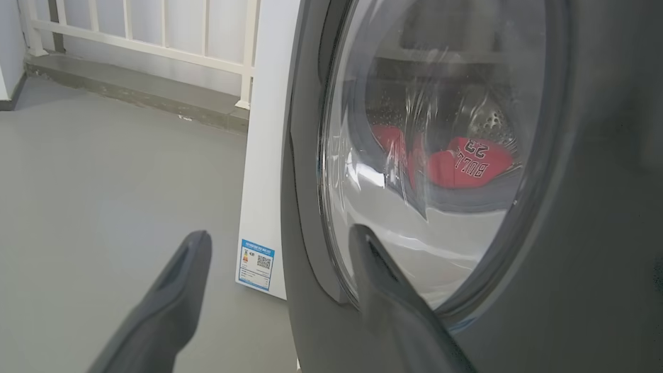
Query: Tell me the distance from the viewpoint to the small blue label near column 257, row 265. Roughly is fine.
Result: 62 centimeters
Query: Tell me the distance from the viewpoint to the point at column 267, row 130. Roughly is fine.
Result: 49 centimeters
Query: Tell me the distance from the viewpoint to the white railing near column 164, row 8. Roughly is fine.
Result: 110 centimeters
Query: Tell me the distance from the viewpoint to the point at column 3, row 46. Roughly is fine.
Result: 106 centimeters
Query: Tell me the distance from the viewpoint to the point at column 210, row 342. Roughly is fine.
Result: 56 centimeters
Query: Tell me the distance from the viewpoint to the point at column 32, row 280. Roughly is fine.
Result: 56 centimeters
